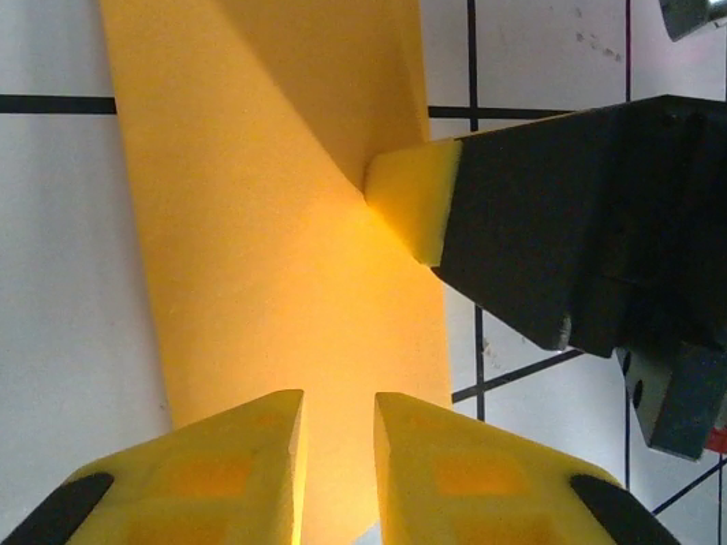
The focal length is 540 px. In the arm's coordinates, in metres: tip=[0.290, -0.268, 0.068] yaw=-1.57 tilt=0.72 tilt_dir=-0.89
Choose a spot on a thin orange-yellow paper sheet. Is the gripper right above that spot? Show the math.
Thin orange-yellow paper sheet: pixel (261, 6)
Going straight down, the gripper lands at: (211, 344)
Gap right in the picture ≈ 0.014 m
Gap up in the picture ≈ 0.090 m
Picture right, in the arm's axes = (cos(yaw), sin(yaw)) = (cos(-1.57), sin(-1.57)) = (0.001, -1.000)
Picture up, in the arm's axes = (-sin(yaw), cos(yaw)) = (1.000, 0.001)
Move = gap right × picture right + gap up × picture up = 0.014 × (0.001, -1.000) + 0.090 × (1.000, 0.001) = (0.090, -0.014) m
New position = tip + move = (0.290, -0.268) + (0.090, -0.014) = (0.380, -0.282) m
Length of the move = √(0.090² + (-0.014)²) = 0.091 m
Lined up (within 0.02 m)? 0.091 ≥ 0.02, so no
